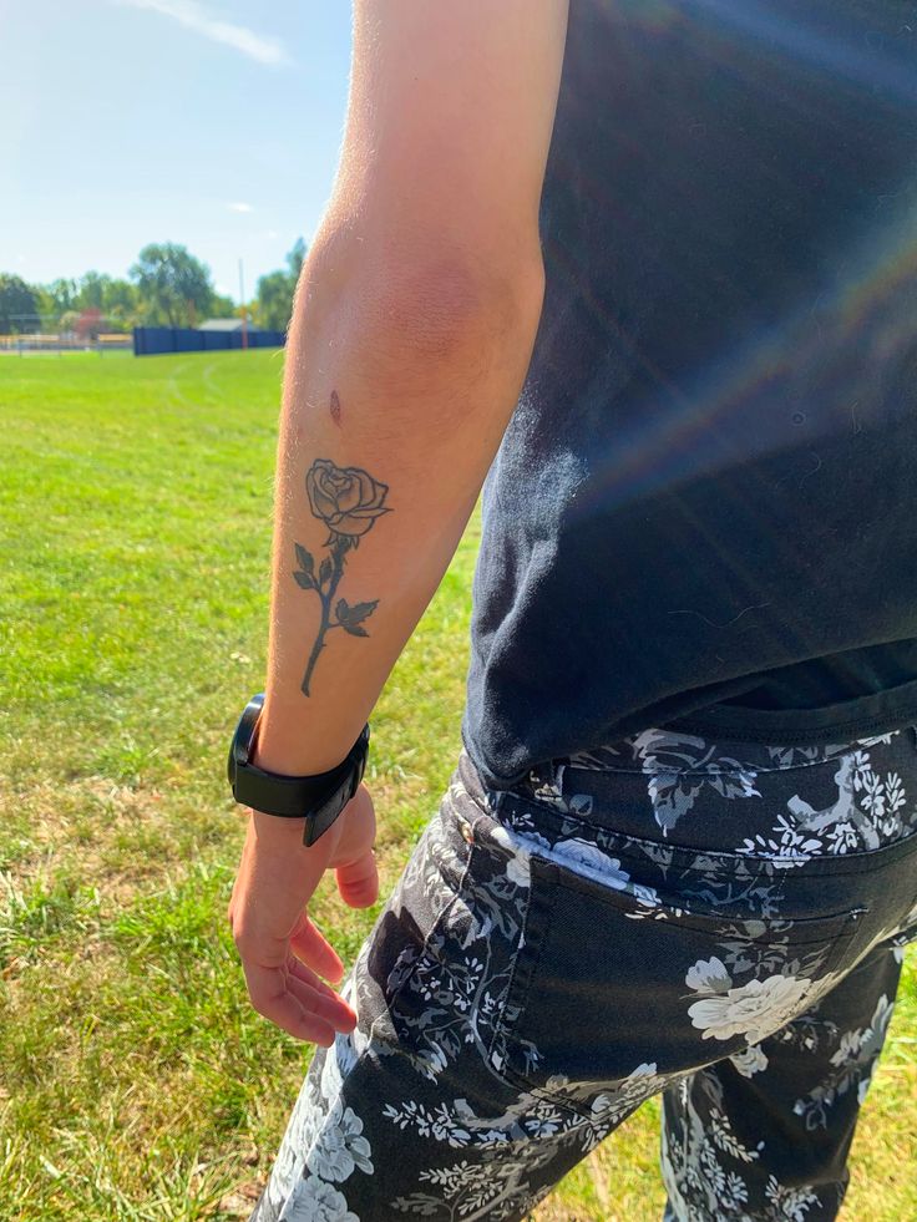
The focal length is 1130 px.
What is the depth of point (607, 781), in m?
0.53
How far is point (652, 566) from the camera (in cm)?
51.8
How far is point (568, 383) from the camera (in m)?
0.52
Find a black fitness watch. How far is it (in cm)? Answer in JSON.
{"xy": [293, 789], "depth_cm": 55.3}
